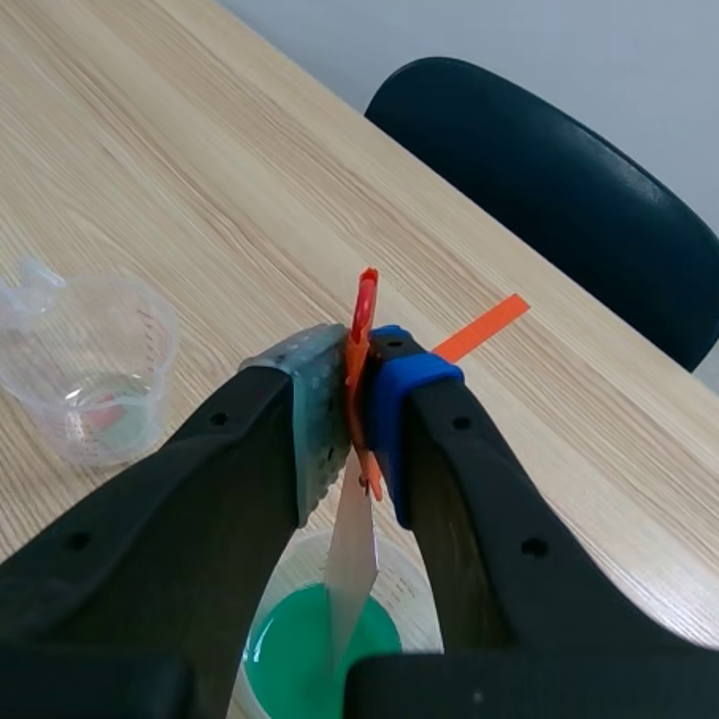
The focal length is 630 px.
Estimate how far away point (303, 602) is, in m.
0.321
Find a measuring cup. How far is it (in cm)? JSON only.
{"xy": [81, 346], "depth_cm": 41.5}
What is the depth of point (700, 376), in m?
1.534
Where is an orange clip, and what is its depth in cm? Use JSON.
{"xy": [356, 349], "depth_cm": 12.1}
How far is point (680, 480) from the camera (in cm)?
45.9
